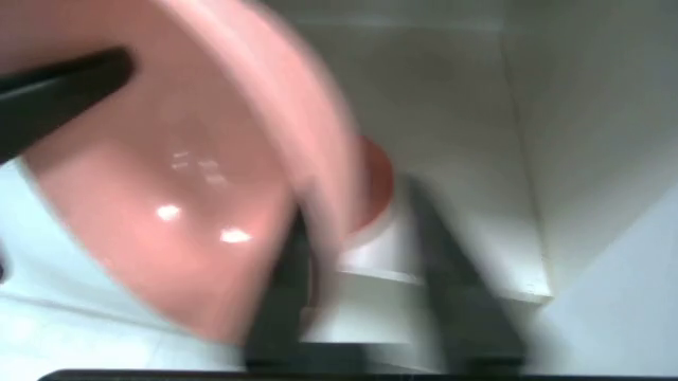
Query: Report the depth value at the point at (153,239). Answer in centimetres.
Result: Roughly 16 centimetres
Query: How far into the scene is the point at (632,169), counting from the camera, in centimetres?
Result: Roughly 20 centimetres
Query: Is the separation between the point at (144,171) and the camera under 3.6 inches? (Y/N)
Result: N
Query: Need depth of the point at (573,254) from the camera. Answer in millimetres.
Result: Roughly 259 millimetres
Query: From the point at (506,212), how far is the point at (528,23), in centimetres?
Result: Roughly 26 centimetres
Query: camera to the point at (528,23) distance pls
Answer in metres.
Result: Roughly 0.45 metres
